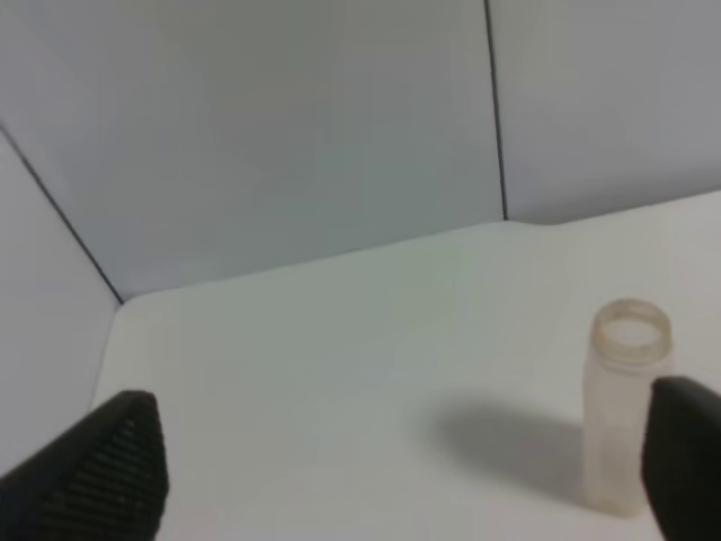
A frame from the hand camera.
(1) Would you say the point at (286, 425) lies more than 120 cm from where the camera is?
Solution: No.
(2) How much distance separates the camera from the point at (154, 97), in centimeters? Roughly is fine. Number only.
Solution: 54
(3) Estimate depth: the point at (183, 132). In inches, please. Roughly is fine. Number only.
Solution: 22
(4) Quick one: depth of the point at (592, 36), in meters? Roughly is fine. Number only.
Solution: 0.52
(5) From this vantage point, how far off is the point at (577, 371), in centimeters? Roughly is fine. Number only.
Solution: 49
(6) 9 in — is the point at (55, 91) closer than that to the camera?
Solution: No.
